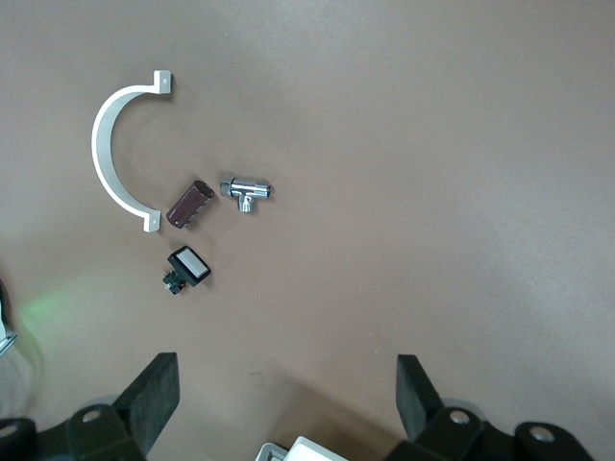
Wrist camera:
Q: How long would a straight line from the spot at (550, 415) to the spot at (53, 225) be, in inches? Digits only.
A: 28.1
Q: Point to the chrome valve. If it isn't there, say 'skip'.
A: (248, 192)
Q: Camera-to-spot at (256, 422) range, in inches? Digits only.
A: 21.6
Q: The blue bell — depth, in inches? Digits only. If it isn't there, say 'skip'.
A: skip
